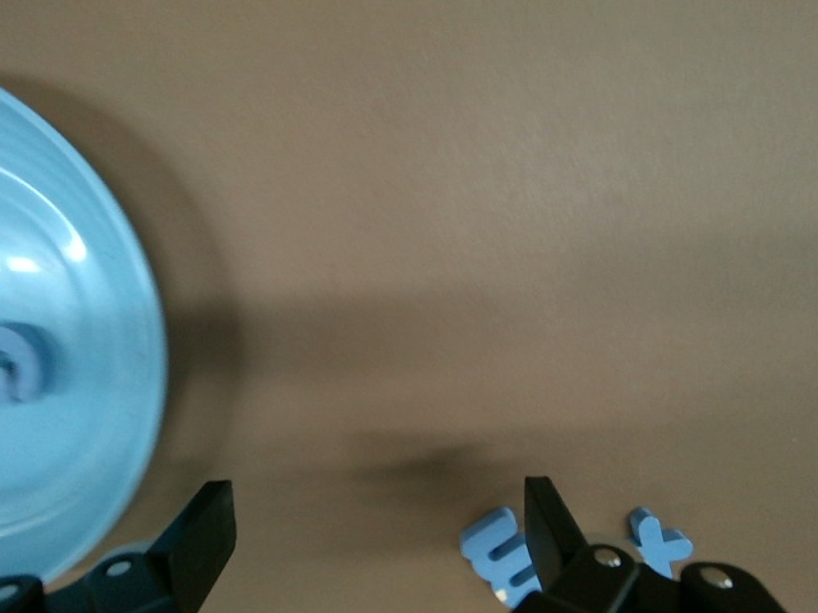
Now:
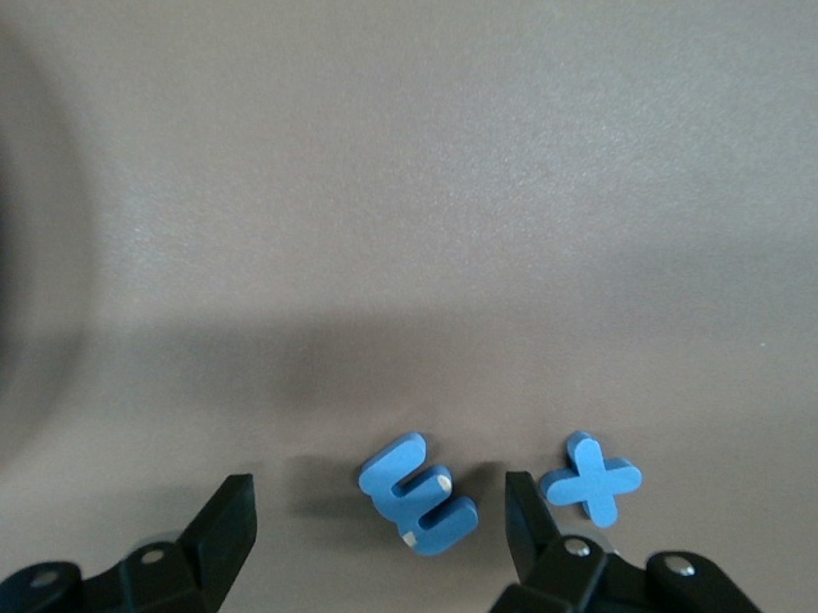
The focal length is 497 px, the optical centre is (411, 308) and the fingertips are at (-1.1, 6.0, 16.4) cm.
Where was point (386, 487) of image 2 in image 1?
[484, 553]
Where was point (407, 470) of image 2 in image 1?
[501, 540]
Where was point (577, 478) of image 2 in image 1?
[639, 547]
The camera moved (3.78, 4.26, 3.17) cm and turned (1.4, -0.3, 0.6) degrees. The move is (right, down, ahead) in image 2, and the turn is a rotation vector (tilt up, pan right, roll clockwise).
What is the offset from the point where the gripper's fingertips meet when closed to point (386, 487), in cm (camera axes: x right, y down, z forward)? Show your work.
In image 1: (484, 553)
Lens distortion: small
Corrected for the turn = (484, 553) rotated by (-1.4, 0.3, -0.6) degrees = (490, 568)
Shift in x = 490 − 386 = 104 px
Pixels from centre = 490 − 411 = 79 px
Depth = (focal length × move right − pixels from centre × move ahead) ÷ shift = (497 × 3.78 − 79 × 3.17) ÷ 104 = (1878.66 − 250.43) ÷ 104 = 1628.23 ÷ 104 = 15.7 cm
Right of the camera = (x − centre x) × depth ÷ focal length = (386 − 411) × 15.7 ÷ 497 = -0.8 cm
Down from the camera = (y − centre y) × depth ÷ focal length = (487 − 308) × 15.7 ÷ 497 = 5.7 cm
Offset = (right, down, depth) − fingertips = (-0.8, 5.7, 15.7) − (-1.1, 6.0, 16.4) = (0.3, -0.3, -0.7) cm
Would closing now pinch that exact spot? yes
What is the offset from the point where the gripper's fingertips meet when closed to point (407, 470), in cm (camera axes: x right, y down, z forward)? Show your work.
In image 1: (501, 540)
Lens distortion: small
Corrected for the turn = (501, 540) rotated by (-1.4, 0.3, -0.6) degrees = (507, 554)
Shift in x = 507 − 407 = 100 px
Pixels from centre = 507 − 411 = 96 px
Depth = (focal length × move right − pixels from centre × move ahead) ÷ shift = (497 × 3.78 − 96 × 3.17) ÷ 100 = (1878.66 − 304.32) ÷ 100 = 1574.34 ÷ 100 = 15.7 cm
Right of the camera = (x − centre x) × depth ÷ focal length = (407 − 411) × 15.7 ÷ 497 = -0.1 cm
Down from the camera = (y − centre y) × depth ÷ focal length = (470 − 308) × 15.7 ÷ 497 = 5.1 cm
Offset = (right, down, depth) − fingertips = (-0.1, 5.1, 15.7) − (-1.1, 6.0, 16.4) = (1.0, -0.9, -0.7) cm
Would closing now pinch that exact spot? yes
